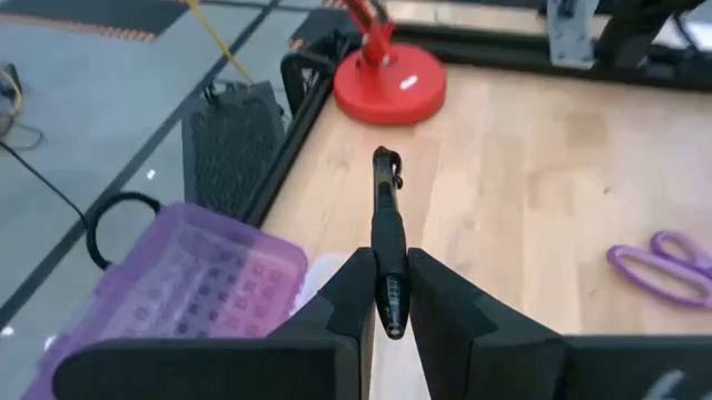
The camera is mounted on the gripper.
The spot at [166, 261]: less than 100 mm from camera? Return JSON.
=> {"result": false}
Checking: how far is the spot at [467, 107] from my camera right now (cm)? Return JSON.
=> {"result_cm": 45.9}
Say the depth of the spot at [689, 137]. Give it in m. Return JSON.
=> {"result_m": 0.408}
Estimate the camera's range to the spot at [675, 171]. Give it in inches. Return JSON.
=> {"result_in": 15.0}
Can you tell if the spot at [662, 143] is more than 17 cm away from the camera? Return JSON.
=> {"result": true}
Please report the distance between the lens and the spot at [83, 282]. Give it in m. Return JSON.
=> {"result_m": 1.334}
